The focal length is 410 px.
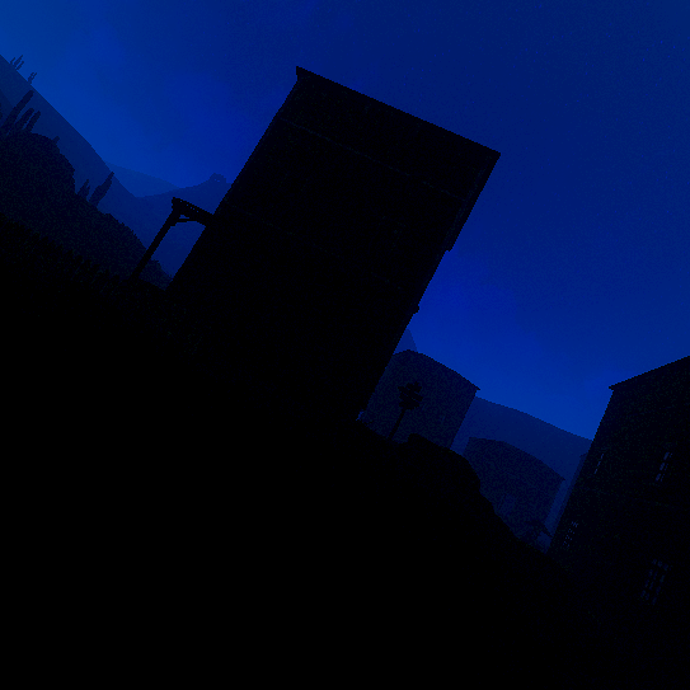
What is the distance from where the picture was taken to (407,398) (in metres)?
20.7

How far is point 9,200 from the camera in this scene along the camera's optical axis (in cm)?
2350

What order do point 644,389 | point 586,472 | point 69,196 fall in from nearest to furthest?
point 644,389 < point 586,472 < point 69,196

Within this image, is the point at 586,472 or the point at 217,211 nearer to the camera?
the point at 217,211

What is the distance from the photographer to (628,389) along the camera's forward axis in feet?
70.3

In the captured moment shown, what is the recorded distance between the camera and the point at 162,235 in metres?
12.9

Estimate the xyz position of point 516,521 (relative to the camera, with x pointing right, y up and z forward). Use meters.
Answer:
(17.39, -17.88, 41.25)

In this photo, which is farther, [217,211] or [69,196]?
[69,196]

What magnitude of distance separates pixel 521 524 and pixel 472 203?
35871mm

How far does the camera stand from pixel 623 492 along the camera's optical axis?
16993 mm

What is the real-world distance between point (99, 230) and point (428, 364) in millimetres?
30517

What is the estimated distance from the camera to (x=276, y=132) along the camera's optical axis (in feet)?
50.9

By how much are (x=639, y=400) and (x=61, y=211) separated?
3543cm

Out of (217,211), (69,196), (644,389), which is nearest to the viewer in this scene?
(217,211)

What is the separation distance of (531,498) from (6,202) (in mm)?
48742

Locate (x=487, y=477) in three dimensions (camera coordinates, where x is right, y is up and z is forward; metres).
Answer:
(14.74, -13.67, 42.13)

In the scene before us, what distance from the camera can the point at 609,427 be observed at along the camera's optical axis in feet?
70.7

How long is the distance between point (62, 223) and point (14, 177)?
342 centimetres

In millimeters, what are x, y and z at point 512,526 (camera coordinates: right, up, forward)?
(16019, -17335, 38875)

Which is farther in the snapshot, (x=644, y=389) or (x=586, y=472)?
(x=586, y=472)

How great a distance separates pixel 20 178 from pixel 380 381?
36.2 m

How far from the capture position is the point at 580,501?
2085 cm

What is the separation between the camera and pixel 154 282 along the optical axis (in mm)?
32599
